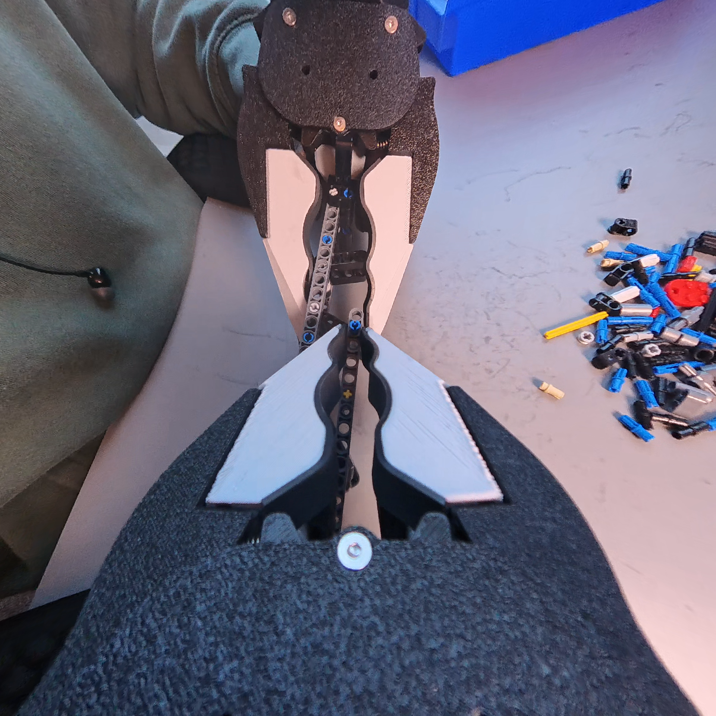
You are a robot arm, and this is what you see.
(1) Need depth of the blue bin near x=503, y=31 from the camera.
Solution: 281 mm, roughly.
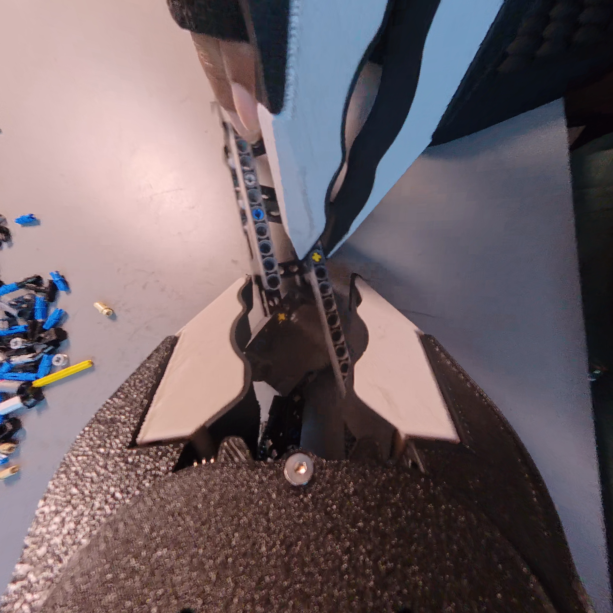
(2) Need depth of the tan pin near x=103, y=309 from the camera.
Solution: 173 mm, roughly.
